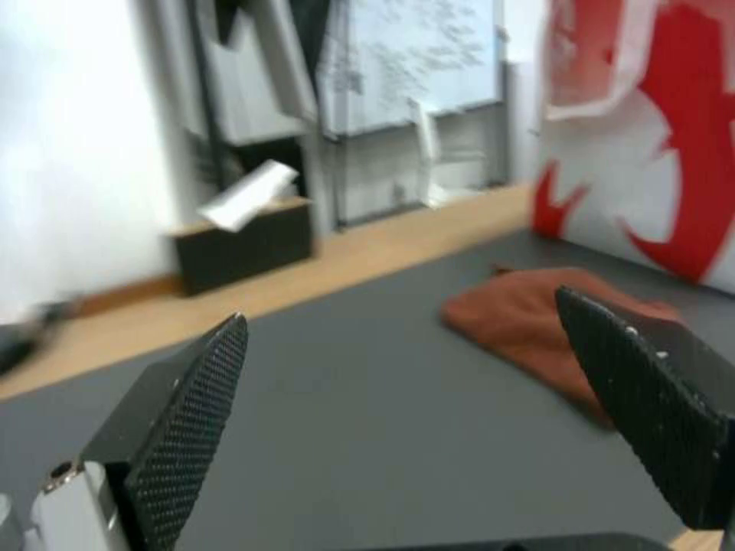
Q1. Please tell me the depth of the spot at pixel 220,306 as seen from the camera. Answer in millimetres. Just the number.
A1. 495

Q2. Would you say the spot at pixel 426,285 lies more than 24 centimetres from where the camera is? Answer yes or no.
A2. yes

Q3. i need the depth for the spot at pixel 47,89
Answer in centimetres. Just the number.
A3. 63.5

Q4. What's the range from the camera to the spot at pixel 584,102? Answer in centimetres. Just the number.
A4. 46.6

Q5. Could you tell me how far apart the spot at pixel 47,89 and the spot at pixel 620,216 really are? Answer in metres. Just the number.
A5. 0.898

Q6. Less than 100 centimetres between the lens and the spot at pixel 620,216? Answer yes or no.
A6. yes

